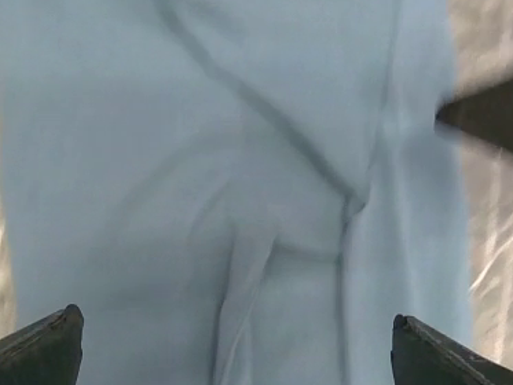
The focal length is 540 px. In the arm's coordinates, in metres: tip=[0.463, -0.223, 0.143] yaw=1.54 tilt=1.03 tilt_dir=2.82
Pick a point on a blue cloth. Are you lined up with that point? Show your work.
Blue cloth: pixel (228, 180)
Spot straight below the gripper: (134, 314)
Gap right in the picture: about 0.047 m
Gap up in the picture: about 0.070 m
Picture right, in the arm's axes = (cos(yaw), sin(yaw)) = (cos(1.54), sin(1.54)) = (0.031, 1.000)
Picture up, in the arm's axes = (-sin(yaw), cos(yaw)) = (-1.000, 0.031)
Move = gap right * picture right + gap up * picture up = 0.047 * (0.031, 1.000) + 0.070 * (-1.000, 0.031) = (-0.069, 0.049) m
Target = tip + move = (0.463, -0.223) + (-0.069, 0.049) = (0.394, -0.174) m
Distance to move = sqrt((-0.069)^2 + 0.049^2) = 0.085 m
Lined up (within 0.02 m)? 0.085 >= 0.02, so no
